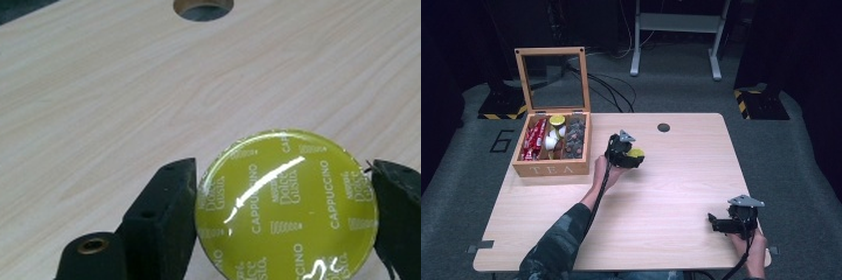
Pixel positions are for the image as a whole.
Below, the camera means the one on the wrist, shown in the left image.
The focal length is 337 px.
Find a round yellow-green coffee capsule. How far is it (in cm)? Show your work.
Location: (287, 212)
Opposite edges: (197, 215), (376, 215)
Size in pixels = 376 − 197 = 179 px
Physical size ≈ 4.4 cm
Distance from the camera = focal length × physical size / size in pixels = 337 × 4.4 / 179 = 8.3 cm
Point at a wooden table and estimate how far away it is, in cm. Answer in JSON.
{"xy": [67, 114], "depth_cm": 21.2}
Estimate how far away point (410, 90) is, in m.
0.227
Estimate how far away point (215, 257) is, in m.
0.078
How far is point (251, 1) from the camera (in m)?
0.280
